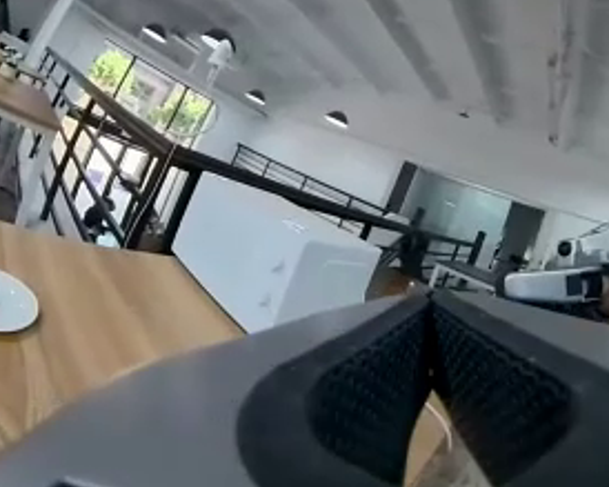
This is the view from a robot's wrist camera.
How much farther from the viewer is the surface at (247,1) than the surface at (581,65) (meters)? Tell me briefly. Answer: About 2.66 meters further away.
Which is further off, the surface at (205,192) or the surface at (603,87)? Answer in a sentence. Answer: That's the surface at (603,87).
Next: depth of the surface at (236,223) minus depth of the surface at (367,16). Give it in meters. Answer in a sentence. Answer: That's about -3.30 meters.
